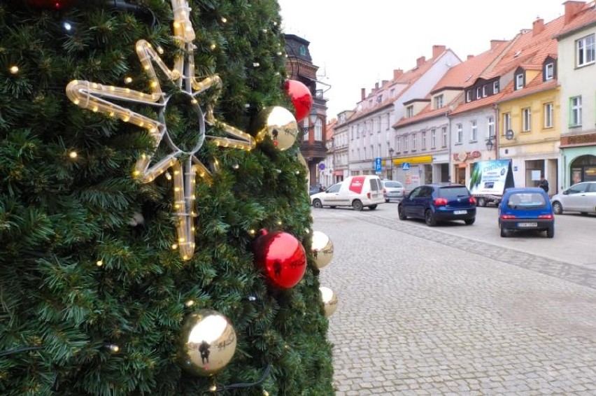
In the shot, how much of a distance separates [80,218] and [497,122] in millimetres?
35410

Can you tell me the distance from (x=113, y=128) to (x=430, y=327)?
16.0ft

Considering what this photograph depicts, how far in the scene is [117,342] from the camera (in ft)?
3.95

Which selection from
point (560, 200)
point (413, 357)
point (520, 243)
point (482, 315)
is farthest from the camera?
point (560, 200)

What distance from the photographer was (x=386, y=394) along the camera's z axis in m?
3.72

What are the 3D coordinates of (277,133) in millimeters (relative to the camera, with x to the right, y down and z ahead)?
(-76, -239, 1768)

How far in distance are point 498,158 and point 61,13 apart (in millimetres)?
35033

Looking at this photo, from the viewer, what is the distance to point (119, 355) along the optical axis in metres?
1.20

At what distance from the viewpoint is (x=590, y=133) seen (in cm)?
2525

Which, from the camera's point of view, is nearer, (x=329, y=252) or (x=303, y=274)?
(x=303, y=274)

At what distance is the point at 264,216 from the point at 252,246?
11cm

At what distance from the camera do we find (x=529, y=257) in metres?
10.0

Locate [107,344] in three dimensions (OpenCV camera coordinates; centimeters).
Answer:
(-47, 36, 118)

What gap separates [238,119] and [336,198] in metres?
25.0

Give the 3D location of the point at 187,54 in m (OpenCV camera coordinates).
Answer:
(-0.33, -0.43, 1.42)

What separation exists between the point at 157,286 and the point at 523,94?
3253cm

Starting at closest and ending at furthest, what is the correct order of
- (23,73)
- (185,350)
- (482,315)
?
(23,73) < (185,350) < (482,315)

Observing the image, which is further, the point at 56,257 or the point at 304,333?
the point at 304,333

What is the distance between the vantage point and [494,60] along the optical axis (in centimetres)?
3731

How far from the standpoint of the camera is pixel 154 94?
1318 millimetres

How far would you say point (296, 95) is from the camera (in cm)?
227

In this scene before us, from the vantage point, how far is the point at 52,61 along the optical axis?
1.13 m

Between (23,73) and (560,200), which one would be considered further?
(560,200)
